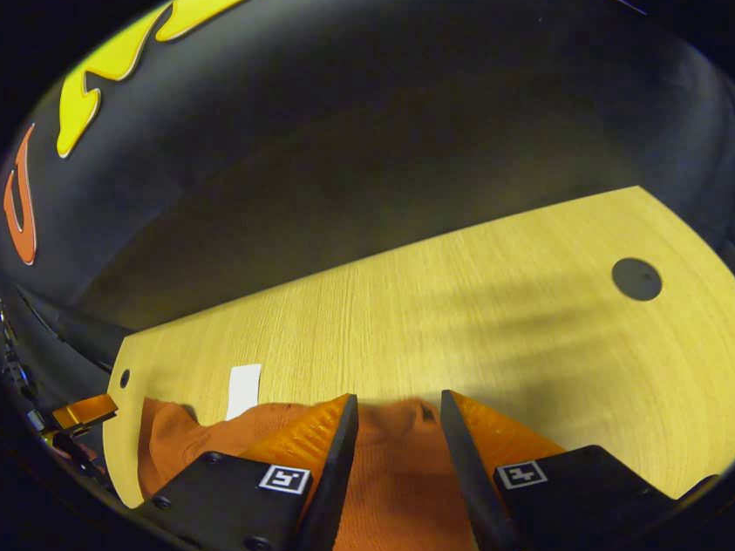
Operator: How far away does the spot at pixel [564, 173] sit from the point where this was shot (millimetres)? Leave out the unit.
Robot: 219
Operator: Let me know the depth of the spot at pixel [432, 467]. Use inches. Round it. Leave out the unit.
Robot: 6
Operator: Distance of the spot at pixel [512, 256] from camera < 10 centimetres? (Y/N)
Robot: N
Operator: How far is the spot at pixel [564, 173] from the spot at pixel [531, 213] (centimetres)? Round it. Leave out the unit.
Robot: 9
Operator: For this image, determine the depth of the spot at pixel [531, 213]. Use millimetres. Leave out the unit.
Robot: 309
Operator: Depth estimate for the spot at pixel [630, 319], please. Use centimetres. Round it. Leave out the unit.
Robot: 17
